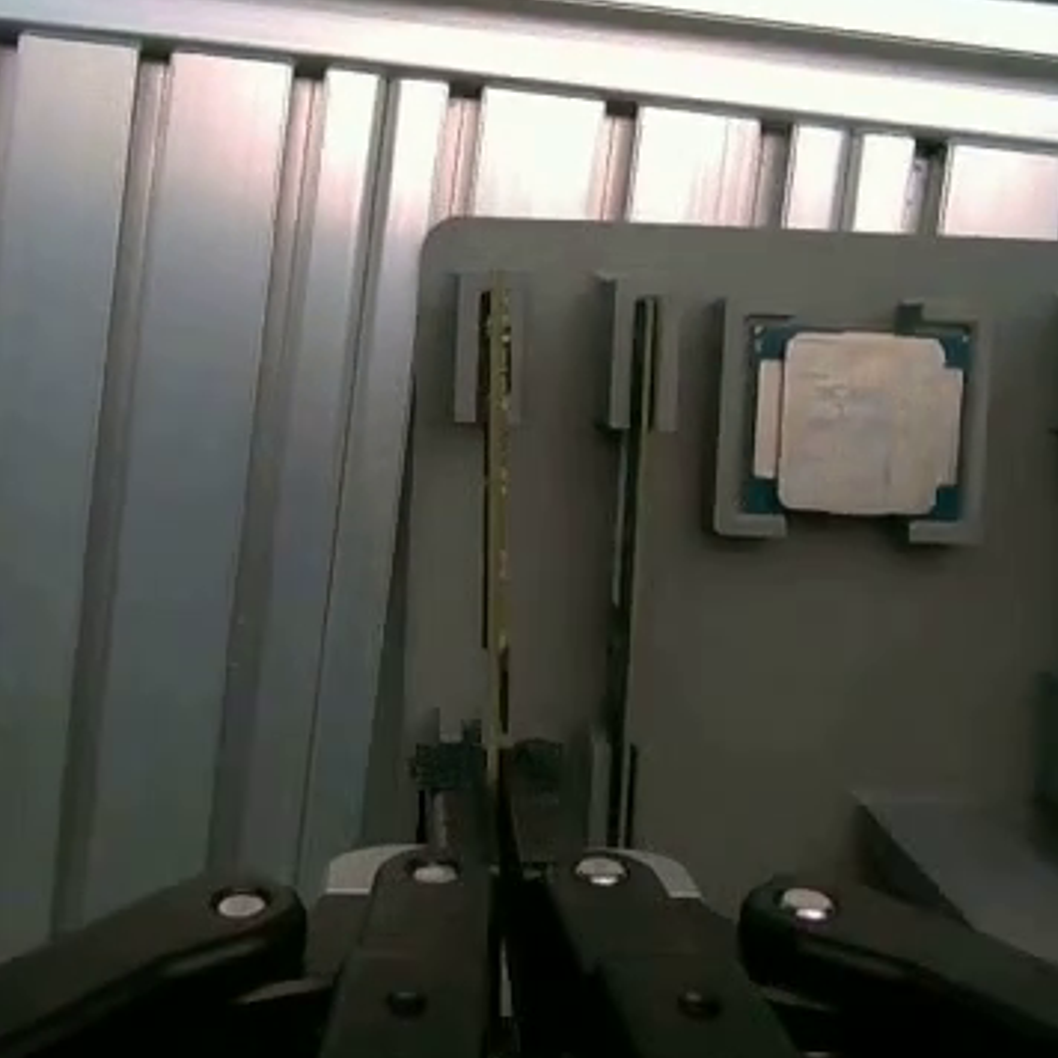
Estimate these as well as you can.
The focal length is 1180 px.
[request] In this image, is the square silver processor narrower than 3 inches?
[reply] Yes.
